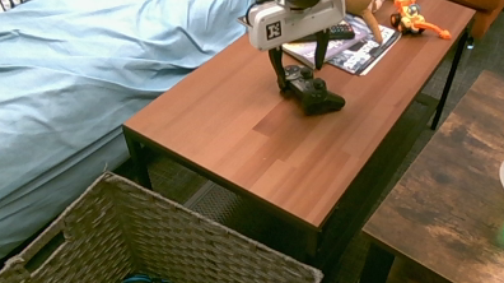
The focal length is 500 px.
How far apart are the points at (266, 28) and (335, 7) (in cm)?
15.1
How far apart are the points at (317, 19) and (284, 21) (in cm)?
7.3
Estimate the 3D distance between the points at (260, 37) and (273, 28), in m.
0.029
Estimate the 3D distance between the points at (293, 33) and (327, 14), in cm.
8.0
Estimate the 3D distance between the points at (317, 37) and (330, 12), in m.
0.061
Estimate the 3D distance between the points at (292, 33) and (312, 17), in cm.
5.0
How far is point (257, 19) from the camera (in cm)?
88.0
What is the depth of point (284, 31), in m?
0.924
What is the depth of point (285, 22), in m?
0.917
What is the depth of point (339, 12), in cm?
97.1
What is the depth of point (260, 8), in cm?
88.3
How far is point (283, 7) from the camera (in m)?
0.894
